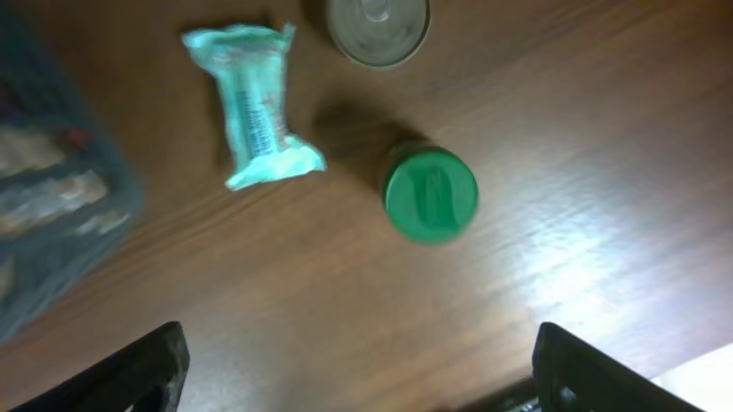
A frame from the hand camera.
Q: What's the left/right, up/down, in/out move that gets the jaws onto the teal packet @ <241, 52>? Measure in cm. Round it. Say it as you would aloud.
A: left: nine centimetres, up: six centimetres, forward: twenty-two centimetres
